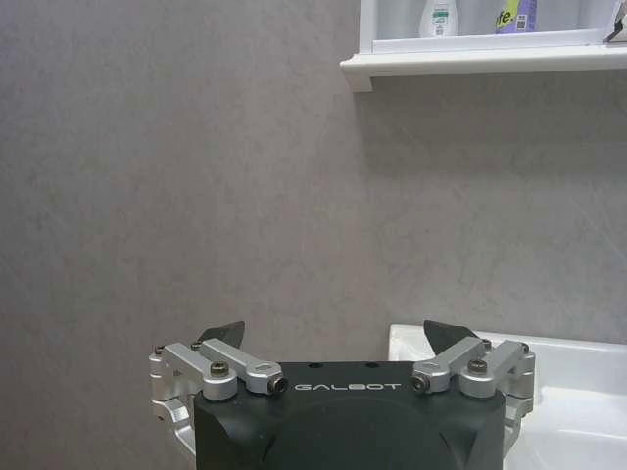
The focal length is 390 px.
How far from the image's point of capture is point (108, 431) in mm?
799

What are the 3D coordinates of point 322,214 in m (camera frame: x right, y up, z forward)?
(0.011, 0.040, 0.620)

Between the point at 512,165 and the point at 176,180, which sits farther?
the point at 176,180

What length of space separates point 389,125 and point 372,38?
0.435 feet

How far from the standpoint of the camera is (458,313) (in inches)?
23.61

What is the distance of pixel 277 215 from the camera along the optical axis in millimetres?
637

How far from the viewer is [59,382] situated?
2.609ft

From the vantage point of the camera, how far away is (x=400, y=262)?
0.60 meters

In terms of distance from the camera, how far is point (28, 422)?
0.83 m

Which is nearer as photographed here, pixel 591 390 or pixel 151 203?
pixel 591 390

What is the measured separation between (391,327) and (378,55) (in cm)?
39.4

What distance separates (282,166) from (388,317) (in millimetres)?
298

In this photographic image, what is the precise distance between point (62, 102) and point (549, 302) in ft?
2.84

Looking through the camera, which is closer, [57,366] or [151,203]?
[151,203]

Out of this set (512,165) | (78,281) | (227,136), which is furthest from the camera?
(78,281)

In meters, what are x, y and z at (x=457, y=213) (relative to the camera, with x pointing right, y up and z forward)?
(0.210, 0.039, 0.572)

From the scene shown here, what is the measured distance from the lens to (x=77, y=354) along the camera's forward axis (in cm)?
77.3

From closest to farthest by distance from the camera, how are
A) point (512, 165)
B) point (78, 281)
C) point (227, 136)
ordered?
point (512, 165), point (227, 136), point (78, 281)

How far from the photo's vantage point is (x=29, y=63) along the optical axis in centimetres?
67.0

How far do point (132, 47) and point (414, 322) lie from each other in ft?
2.10

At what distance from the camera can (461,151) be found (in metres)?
0.55

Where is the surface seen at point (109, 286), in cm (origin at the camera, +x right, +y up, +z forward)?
(-39.3, -8.9, 72.8)

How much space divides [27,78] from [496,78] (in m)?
0.78
